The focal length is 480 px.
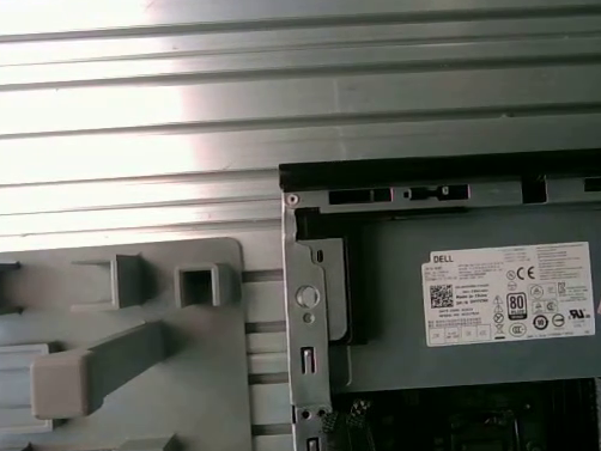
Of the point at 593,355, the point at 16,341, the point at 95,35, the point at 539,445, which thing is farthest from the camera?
the point at 95,35

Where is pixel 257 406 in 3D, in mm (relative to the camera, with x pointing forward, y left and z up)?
(361, 33, -140)

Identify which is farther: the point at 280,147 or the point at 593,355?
the point at 280,147

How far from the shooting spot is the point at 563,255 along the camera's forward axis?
0.688 feet

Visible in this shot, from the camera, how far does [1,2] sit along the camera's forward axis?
1.286 feet

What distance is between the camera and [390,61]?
37.9cm

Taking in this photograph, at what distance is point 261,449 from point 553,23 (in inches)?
16.07

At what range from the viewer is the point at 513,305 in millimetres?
209

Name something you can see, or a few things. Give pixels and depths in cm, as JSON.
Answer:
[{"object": "holder", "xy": [204, 363], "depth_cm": 35.9}, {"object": "smooth grey boxy power supply", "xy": [473, 351], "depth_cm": 20.8}]

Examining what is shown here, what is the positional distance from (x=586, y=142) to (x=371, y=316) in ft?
0.90

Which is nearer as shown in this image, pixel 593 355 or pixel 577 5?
pixel 593 355

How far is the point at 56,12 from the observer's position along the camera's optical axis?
390mm

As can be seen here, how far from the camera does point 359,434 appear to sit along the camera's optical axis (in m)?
0.14

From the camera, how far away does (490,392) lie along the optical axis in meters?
0.34

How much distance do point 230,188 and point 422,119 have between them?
0.16 metres

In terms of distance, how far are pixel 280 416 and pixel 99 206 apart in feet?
0.71

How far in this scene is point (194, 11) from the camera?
1.267ft

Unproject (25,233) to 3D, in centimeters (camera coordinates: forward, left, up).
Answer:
(37.7, 21.6, -0.7)
